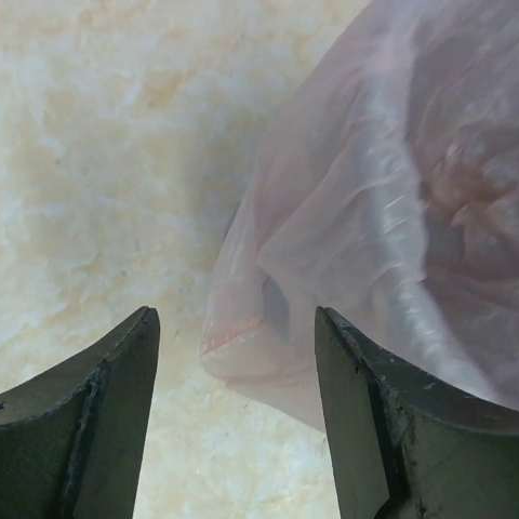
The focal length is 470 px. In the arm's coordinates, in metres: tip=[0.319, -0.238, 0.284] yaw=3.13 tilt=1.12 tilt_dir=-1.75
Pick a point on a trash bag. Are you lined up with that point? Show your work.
Trash bag: pixel (462, 211)
Spot straight below the gripper: (137, 347)
Offset right in the image ≈ 0.232 m
Offset up in the image ≈ 0.103 m
Image right, in the arm's axes = (cos(yaw), sin(yaw)) = (cos(3.13), sin(3.13)) = (-1.000, 0.012)
Image up, in the arm's axes = (-sin(yaw), cos(yaw)) = (-0.012, -1.000)
Move = offset right · image right + offset up · image up = 0.232 · (-1.000, 0.012) + 0.103 · (-0.012, -1.000) = (-0.233, -0.100) m
New position = tip + move = (0.319, -0.238) + (-0.233, -0.100) = (0.086, -0.338) m
Distance to move = √((-0.233)² + (-0.100)²) = 0.254 m
Lined up (within 0.02 m)? 0.254 ≥ 0.02, so no
